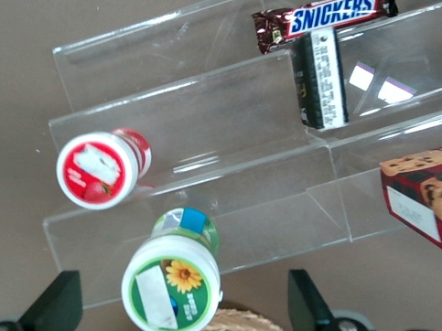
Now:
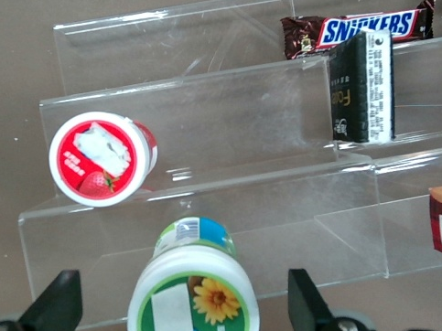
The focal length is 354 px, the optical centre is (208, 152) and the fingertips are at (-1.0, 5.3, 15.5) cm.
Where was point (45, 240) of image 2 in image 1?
[68, 237]
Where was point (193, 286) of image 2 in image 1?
[164, 267]
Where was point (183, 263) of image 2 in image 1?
[156, 251]
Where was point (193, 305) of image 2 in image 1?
[167, 281]
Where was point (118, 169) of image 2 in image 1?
[111, 178]
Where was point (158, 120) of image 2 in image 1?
[149, 125]
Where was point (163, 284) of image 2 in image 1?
[143, 267]
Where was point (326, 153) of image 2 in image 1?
[299, 135]
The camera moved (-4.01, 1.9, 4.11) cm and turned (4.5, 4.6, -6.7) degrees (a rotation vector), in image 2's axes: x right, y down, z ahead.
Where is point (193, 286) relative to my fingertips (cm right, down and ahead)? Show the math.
Same point in image 1: (164, 267)
Lens distortion: small
With the camera's turn undone = (164, 267) rotated by (-4.5, -4.6, 6.7) degrees = (118, 293)
Shift in x = 118 − 193 = -75 px
Pixels from centre = 118 − 208 = -90 px
Depth = (focal length × move right − pixels from centre × move ahead) ÷ shift = (354 × (-4.01) − (-90) × 4.11) ÷ (-75) = (-1419.54 − (-369.9)) ÷ (-75) = -1049.64 ÷ (-75) = 14.0 cm
Right of the camera = (x − centre x) × depth ÷ focal length = (193 − 208) × 14.0 ÷ 354 = -0.6 cm
Down from the camera = (y − centre y) × depth ÷ focal length = (286 − 152) × 14.0 ÷ 354 = 5.3 cm
Offset = (right, down, depth) − fingertips = (-0.6, 5.3, 14.0) − (-1.0, 5.3, 15.5) = (0.4, 0.0, -1.5) cm
Between the fingers? yes
